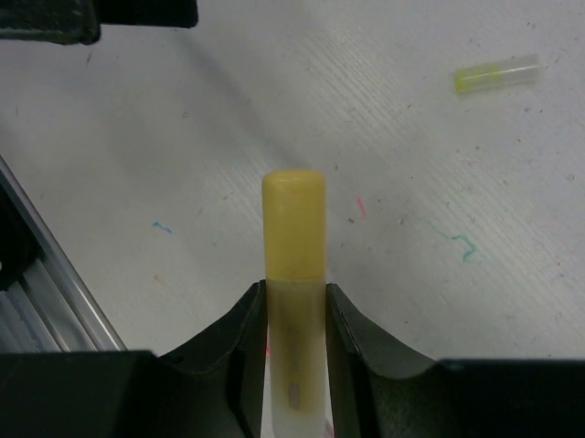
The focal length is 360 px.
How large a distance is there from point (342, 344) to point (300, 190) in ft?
0.190

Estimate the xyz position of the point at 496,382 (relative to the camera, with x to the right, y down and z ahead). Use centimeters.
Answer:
(1.9, 1.5, 3.4)

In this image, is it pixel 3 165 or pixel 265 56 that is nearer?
pixel 265 56

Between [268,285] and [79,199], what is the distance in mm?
212

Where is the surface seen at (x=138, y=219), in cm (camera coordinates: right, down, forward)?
(-11.7, -0.4, 25.9)

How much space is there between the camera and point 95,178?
26.9 centimetres

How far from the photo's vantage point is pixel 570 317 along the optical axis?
186 mm

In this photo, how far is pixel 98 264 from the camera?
0.270 m

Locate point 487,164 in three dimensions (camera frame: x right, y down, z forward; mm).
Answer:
(103, -33, 196)

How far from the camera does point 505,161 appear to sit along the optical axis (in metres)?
0.194

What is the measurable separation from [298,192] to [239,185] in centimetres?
11.7

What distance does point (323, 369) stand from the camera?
5.81 inches

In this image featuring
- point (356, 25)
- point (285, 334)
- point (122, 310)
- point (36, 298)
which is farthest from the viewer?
point (36, 298)

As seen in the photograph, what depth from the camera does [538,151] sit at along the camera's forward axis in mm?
189

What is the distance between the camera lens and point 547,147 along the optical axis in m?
0.188

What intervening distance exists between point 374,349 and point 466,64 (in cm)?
18.4

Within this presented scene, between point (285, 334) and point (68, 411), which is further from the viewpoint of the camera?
point (285, 334)

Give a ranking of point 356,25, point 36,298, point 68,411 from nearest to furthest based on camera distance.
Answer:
1. point 68,411
2. point 356,25
3. point 36,298

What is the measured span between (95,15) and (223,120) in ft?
0.583

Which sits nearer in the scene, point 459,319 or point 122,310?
point 459,319

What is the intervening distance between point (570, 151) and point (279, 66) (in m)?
0.172

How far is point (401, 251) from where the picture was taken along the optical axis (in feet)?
0.687

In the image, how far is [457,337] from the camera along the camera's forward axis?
0.662 ft
